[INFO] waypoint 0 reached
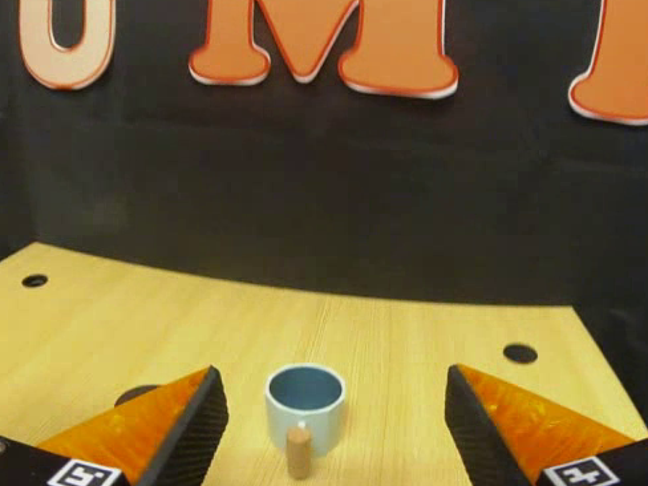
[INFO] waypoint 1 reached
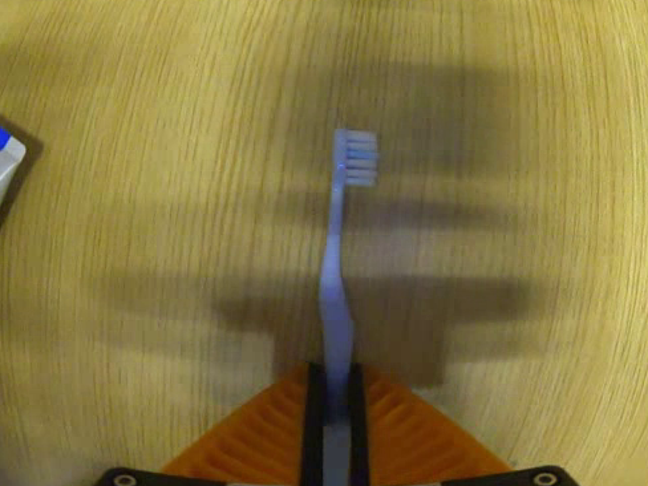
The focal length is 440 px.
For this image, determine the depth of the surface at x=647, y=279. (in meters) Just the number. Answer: 0.131
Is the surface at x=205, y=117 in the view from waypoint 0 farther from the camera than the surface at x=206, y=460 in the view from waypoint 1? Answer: Yes.
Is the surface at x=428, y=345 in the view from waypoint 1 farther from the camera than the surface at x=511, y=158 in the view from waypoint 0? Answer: No.
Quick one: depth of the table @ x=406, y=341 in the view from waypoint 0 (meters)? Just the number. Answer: 0.555
